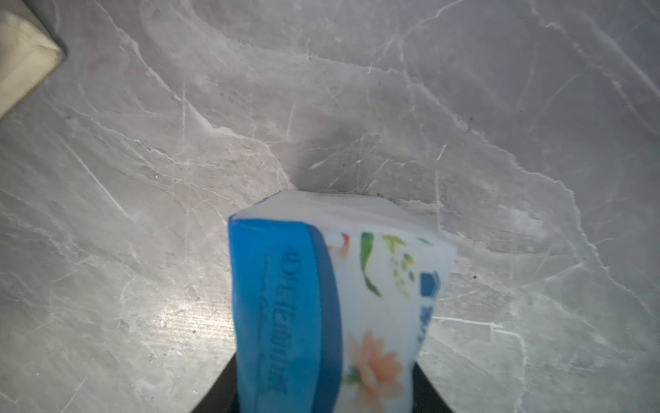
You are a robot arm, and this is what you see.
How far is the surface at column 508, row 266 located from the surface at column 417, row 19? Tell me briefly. About 17.3 cm.
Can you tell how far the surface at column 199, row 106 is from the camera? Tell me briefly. Estimated at 15.0 cm.
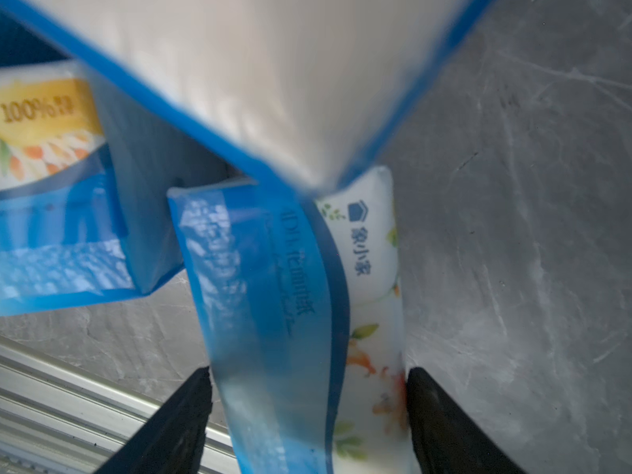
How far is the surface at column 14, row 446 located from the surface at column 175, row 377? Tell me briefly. About 16.2 cm.
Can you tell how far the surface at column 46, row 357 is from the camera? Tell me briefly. Estimated at 19.6 cm.
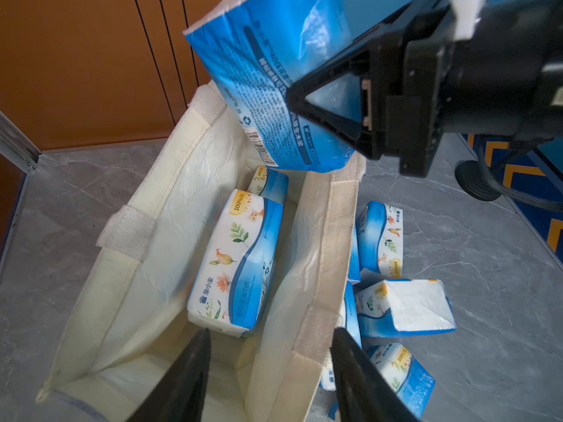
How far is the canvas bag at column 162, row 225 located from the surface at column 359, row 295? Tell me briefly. About 34.9 cm.
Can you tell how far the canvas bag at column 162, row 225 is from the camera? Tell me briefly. Estimated at 22.3 cm.
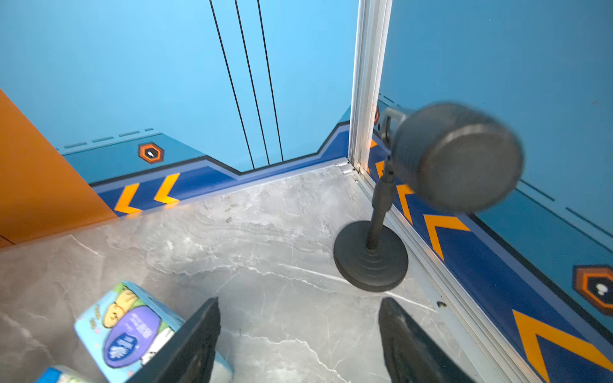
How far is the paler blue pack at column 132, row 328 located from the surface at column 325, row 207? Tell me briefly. About 32.3 cm.
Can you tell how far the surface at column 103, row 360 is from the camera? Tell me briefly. Estimated at 19.4 cm.
